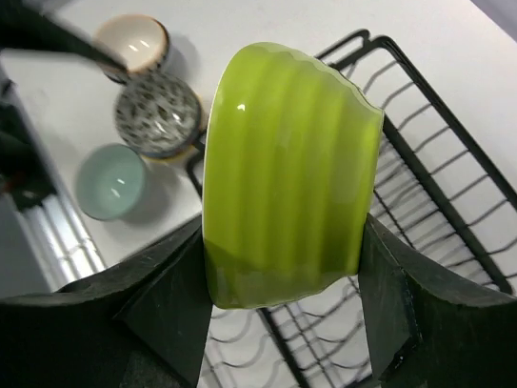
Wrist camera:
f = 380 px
To put the bowl near x=110, y=179 dead centre, is aiming the camera a bit more to the left the correct fix?
=> Yes
Moving the rack near x=443, y=197 which way, left or right, would make it more off-centre in the picture?
=> Right
Suppose a sheet of paper hides the photo's right half. Would most of the bowl near x=110, y=179 be hidden?
=> No
